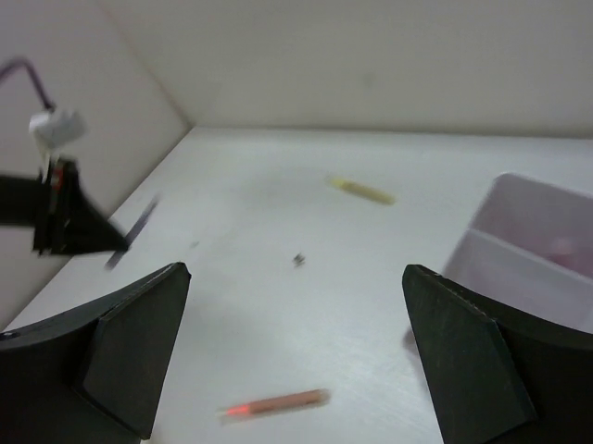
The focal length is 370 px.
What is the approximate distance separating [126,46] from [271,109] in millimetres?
336

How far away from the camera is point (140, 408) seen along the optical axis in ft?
0.35

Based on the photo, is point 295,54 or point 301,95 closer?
point 295,54

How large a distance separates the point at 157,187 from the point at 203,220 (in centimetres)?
20.9

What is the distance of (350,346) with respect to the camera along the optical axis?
375 mm

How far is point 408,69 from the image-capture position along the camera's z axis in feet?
1.58

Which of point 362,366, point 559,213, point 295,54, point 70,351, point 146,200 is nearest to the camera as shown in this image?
point 70,351

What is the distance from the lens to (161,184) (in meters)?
0.76

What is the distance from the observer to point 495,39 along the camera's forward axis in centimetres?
40.0

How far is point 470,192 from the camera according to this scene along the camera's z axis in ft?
1.45

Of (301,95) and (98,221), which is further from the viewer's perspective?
(301,95)

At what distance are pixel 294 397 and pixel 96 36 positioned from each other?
728 mm

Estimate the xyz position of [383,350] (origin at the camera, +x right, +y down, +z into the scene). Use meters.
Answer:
(0.089, 0.128, 0.359)

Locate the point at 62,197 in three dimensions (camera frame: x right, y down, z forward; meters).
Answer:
(-0.239, -0.024, 0.374)

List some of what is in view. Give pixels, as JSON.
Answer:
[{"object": "box", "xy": [533, 250]}]

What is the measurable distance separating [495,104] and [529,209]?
0.780ft

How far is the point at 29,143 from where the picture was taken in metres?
0.64

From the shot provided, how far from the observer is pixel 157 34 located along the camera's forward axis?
68.2 cm
